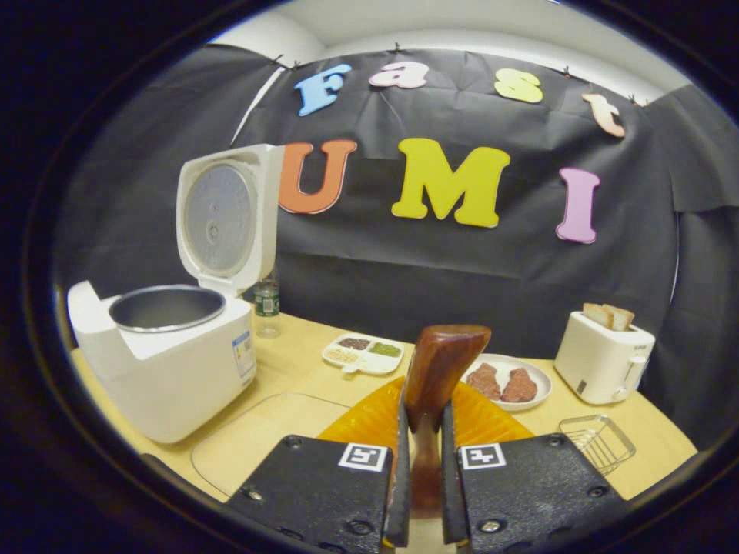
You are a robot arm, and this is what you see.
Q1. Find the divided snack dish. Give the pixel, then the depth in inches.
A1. (362,354), 20 inches

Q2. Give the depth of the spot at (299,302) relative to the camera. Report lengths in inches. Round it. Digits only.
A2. 35

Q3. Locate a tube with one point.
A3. tube not visible

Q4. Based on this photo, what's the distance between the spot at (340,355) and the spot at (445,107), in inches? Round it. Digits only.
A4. 37

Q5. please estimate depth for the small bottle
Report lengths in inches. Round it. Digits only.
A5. 21

